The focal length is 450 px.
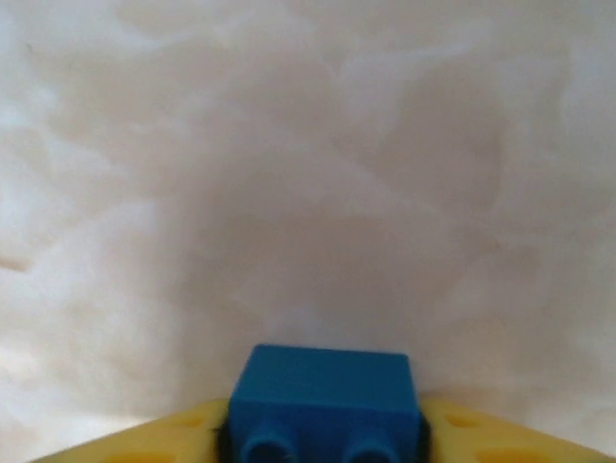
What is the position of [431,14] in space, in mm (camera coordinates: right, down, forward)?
(20, -36, 75)

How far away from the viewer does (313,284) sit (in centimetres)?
8.8

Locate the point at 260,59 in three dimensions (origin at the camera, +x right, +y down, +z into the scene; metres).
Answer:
(-0.008, -0.030, 0.080)

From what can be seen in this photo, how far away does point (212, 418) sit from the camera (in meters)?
0.078

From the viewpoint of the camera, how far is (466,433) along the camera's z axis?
7.1 centimetres

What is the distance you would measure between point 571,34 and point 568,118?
0.52 inches

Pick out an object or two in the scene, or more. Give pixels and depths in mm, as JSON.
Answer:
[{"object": "blue lego", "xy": [323, 400], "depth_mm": 74}]

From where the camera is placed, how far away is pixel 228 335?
0.092 meters

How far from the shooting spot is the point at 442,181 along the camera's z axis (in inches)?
3.18

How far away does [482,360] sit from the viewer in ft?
0.287

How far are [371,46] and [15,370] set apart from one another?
10.1cm

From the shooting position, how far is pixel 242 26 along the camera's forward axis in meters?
0.079

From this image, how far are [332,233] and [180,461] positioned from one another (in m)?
0.045

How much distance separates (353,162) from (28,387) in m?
0.088

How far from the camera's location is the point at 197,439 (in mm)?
71
